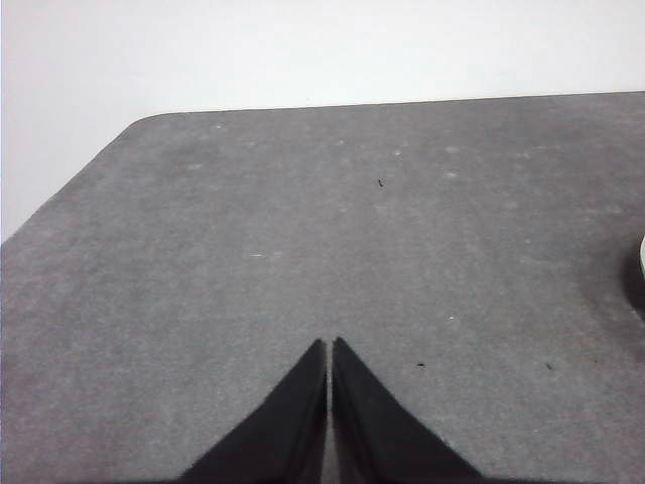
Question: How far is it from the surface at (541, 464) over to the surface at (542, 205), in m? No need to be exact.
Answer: 0.26m

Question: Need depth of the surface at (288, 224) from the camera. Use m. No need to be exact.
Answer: 0.41m

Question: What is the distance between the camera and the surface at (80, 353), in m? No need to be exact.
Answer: 0.29m

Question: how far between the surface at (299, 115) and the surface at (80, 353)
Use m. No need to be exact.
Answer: 0.47m

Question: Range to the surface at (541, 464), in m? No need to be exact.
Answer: 0.22m

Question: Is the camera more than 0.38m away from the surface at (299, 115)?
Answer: yes

